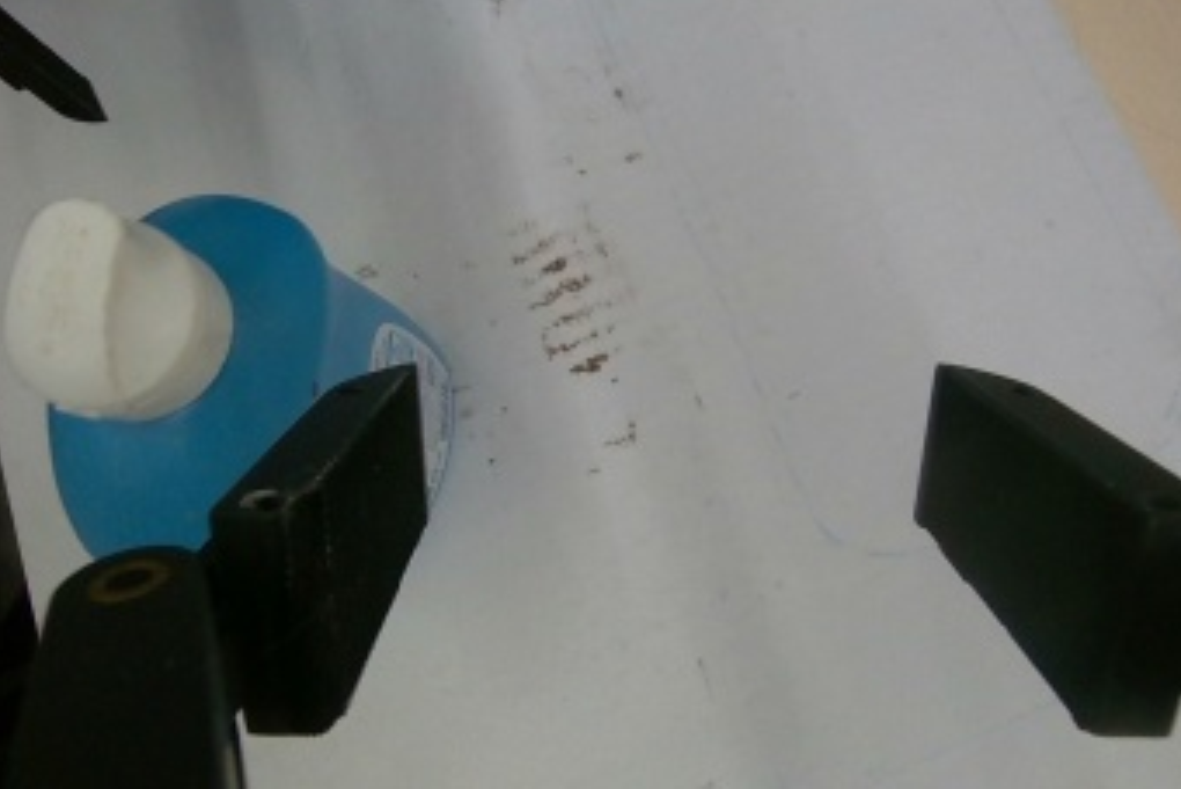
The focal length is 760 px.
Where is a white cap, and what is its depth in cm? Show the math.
Pixel: (116, 300)
Edges: (76, 411), (154, 229)
Apparent size = √((154 − 76)² + (411 − 229)²) = 198 px
Physical size ≈ 3.2 cm
Depth = focal length × physical size / apparent size = 760 × 3.2 / 198 = 12.3 cm
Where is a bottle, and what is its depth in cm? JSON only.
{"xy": [189, 321], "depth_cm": 12.5}
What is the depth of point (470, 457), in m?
0.31
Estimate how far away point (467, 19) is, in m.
0.35
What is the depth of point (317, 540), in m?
0.07
